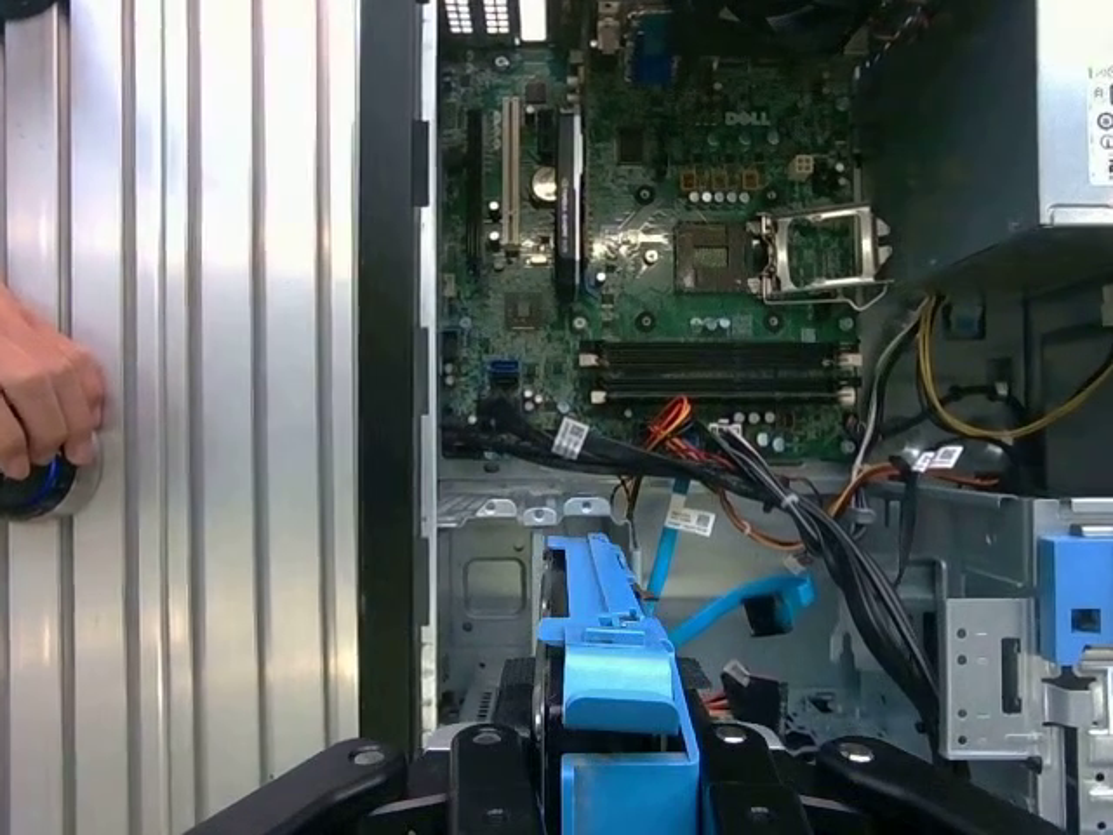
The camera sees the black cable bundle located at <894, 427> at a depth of 0.412 m.
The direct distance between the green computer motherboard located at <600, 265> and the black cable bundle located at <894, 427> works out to 0.201 m.
